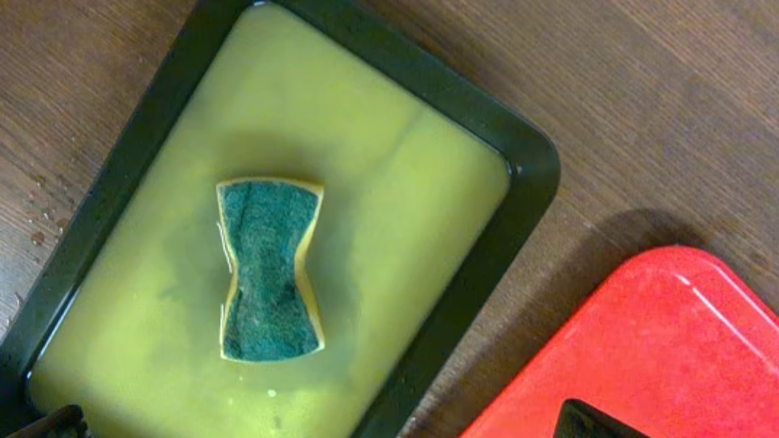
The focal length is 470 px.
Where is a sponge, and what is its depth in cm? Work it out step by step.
Position in the image: (269, 205)
Opposite edges: (269, 179), (269, 361)
Apparent size = 361 − 179 = 182 px
Real size ≈ 9.1 cm
Distance = focal length × real size / apparent size = 470 × 9.1 / 182 = 23.5 cm
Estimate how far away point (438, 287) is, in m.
0.268
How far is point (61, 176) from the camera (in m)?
0.251
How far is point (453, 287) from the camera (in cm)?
26.2
